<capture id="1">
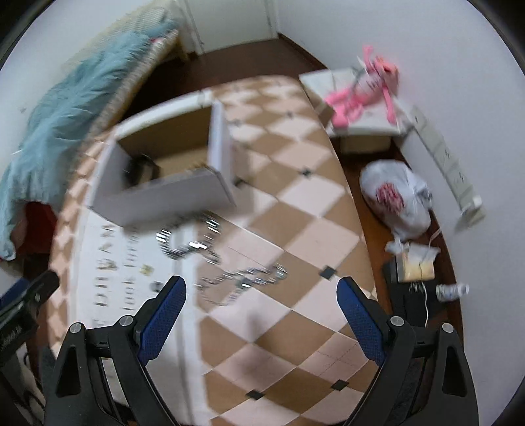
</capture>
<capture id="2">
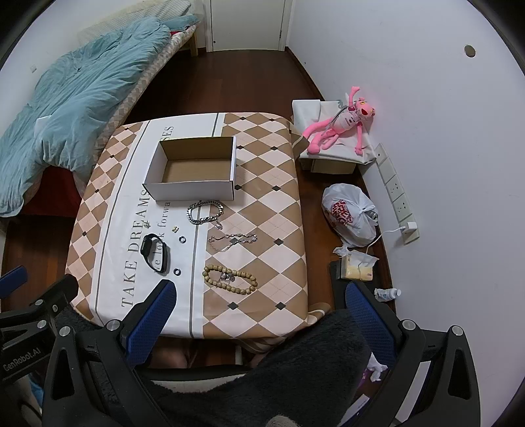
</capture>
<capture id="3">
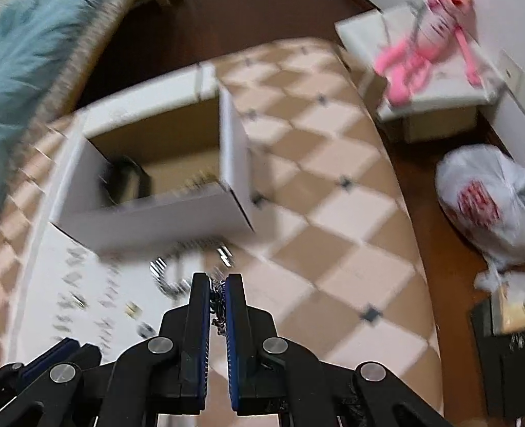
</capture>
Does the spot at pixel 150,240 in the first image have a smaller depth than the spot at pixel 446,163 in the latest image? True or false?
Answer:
True.
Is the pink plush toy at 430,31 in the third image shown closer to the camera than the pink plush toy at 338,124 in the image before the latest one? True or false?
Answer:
True.
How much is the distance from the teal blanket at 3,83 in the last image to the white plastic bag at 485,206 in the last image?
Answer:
40 in.
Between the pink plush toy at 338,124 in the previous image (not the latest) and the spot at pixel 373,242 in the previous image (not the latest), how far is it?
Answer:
23 in.
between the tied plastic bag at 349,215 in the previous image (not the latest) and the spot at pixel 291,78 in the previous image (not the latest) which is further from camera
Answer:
The spot at pixel 291,78 in the previous image (not the latest).
